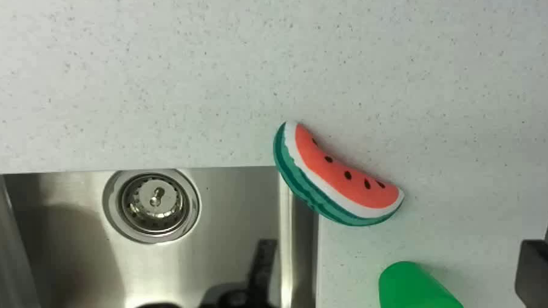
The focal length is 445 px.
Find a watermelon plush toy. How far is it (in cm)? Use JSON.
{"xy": [337, 181], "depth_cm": 37.3}
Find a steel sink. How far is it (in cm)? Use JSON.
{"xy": [230, 227], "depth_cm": 60.8}
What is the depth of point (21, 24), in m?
0.34
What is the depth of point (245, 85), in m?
0.38
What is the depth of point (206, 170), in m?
0.57
